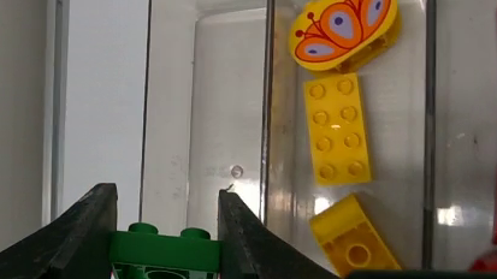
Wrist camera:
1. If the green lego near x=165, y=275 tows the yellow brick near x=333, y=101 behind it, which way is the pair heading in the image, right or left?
left
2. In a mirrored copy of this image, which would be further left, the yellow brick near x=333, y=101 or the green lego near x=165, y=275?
the yellow brick
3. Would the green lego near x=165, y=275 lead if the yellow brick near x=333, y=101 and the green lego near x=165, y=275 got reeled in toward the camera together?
yes
